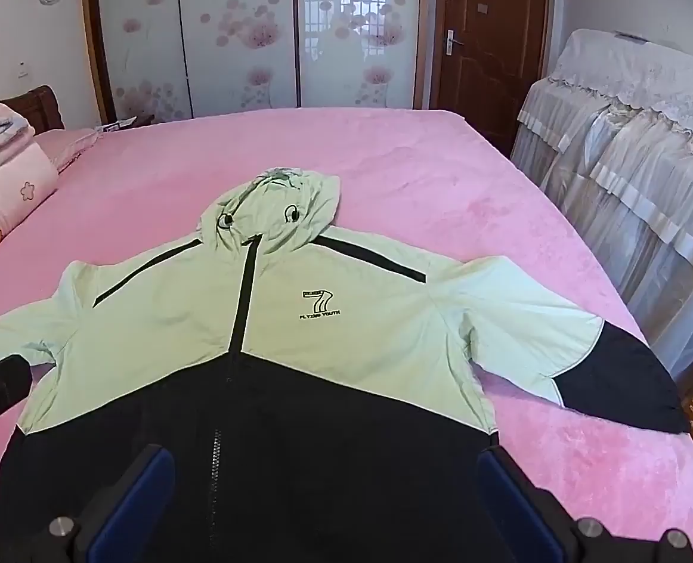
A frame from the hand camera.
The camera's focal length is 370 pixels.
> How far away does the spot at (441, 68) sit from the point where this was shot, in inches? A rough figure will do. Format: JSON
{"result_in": 96}
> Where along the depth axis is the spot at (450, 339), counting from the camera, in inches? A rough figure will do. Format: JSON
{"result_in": 16}
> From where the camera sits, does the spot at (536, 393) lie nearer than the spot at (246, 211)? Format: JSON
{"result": true}
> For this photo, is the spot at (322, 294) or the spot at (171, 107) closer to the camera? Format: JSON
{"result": "spot at (322, 294)"}
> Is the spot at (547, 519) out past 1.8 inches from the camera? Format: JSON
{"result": true}
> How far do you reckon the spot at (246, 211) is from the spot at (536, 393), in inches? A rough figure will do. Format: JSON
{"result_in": 22}
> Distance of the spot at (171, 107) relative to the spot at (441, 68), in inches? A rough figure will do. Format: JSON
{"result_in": 78}
